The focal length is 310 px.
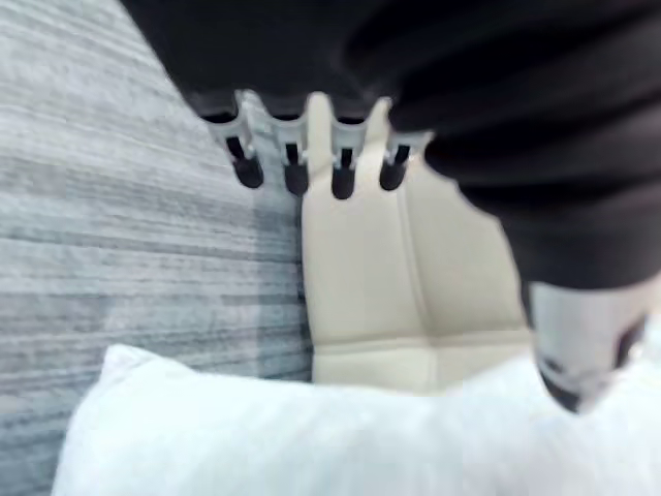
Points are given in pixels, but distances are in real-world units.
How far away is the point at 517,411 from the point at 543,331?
68mm

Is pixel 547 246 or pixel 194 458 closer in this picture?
pixel 547 246

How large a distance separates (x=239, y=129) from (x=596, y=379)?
0.140 metres

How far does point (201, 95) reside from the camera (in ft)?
0.203

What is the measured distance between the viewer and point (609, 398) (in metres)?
0.126

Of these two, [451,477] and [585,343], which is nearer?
[585,343]

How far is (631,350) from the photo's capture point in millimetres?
85

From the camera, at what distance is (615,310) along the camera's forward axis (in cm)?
7.4

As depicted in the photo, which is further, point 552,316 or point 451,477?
point 451,477

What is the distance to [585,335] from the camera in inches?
3.21

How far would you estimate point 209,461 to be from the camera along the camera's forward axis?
134 mm

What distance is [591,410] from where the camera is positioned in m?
0.111

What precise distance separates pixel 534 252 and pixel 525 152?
26 mm

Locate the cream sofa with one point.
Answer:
(362, 278)

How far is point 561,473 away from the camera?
0.374 ft

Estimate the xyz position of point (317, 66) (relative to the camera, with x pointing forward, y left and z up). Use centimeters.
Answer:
(4.5, 0.3, 2.8)

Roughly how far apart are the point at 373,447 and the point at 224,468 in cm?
6.2

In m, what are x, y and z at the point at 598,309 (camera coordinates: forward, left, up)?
(0.076, -0.064, -0.012)
